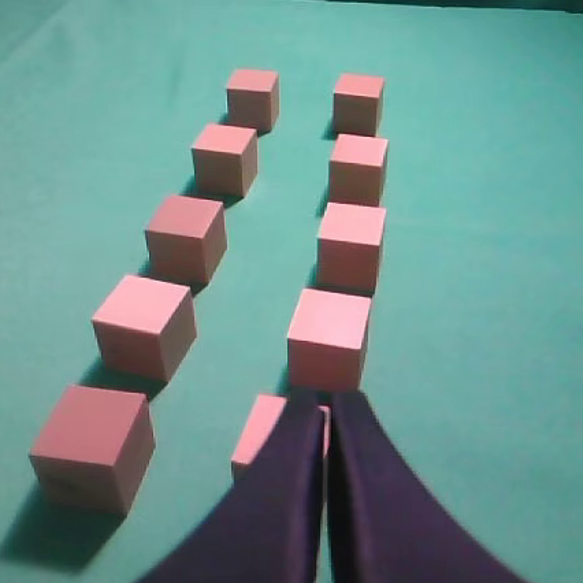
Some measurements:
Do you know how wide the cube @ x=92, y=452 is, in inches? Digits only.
1.6
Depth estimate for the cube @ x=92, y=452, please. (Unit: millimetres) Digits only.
219
